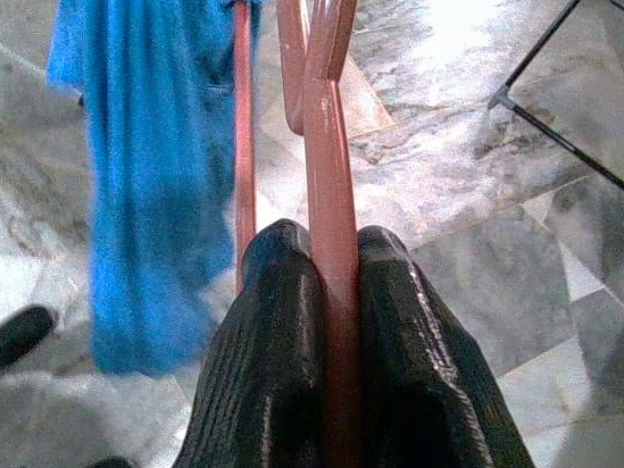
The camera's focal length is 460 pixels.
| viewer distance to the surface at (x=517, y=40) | 128cm |
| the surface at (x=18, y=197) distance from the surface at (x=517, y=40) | 128cm |
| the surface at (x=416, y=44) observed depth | 120cm |
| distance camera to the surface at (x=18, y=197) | 85cm |
